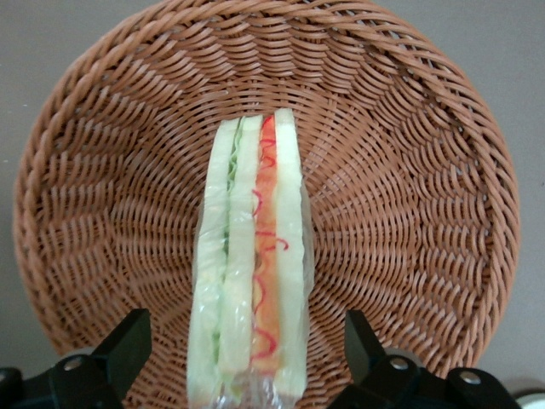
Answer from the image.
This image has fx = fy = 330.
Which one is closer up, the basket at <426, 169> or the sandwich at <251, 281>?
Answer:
sandwich
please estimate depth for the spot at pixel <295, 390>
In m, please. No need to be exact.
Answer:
0.13
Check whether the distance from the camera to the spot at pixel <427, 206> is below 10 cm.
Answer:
no
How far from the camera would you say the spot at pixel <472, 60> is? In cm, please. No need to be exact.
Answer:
22
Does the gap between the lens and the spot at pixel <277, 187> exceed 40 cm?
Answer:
no
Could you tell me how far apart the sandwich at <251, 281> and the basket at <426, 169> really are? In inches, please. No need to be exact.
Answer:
6
